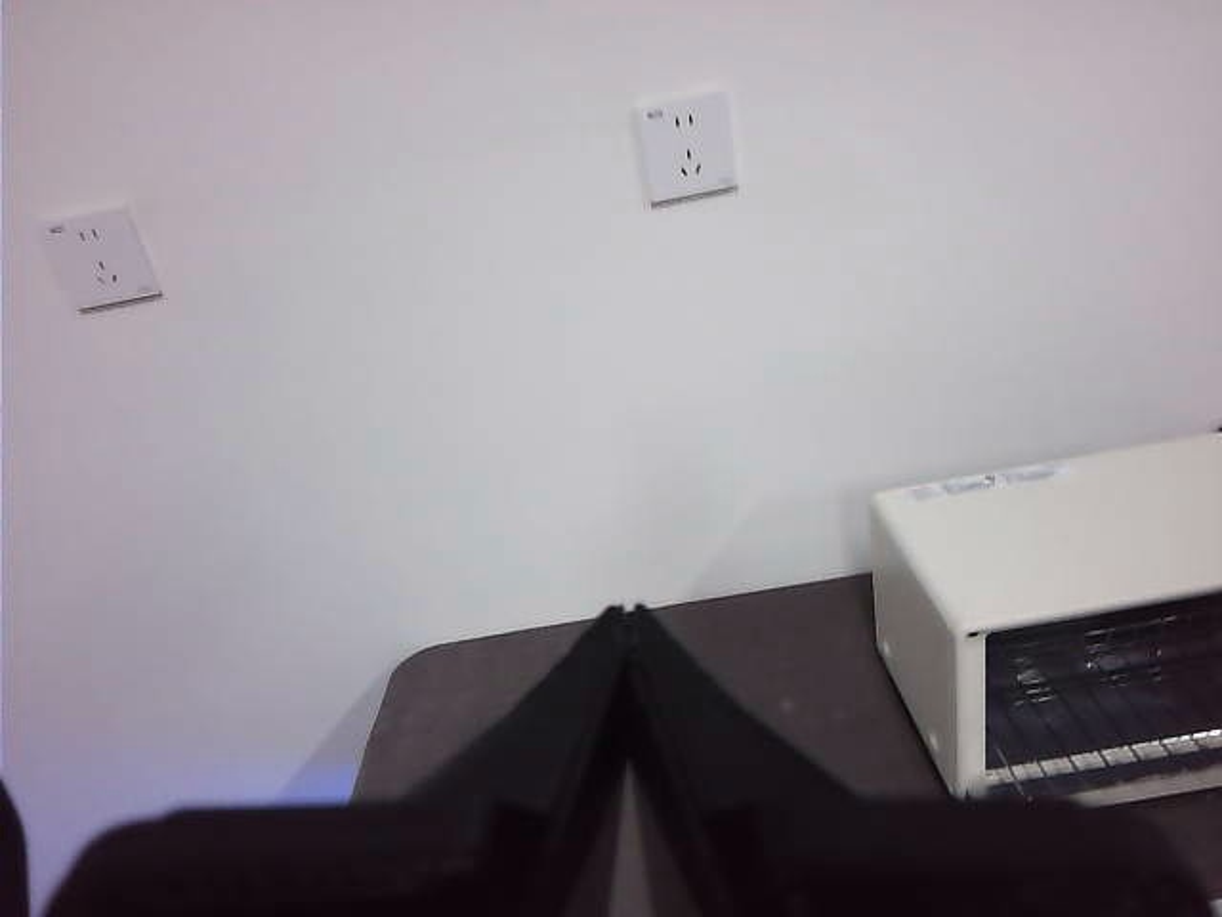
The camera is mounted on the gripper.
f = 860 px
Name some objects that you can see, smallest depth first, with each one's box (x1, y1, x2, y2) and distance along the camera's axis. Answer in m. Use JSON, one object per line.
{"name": "white toaster oven", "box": [873, 434, 1222, 804], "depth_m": 0.689}
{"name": "white wall socket", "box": [636, 92, 739, 206], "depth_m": 0.819}
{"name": "white wall socket", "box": [44, 208, 162, 311], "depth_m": 0.839}

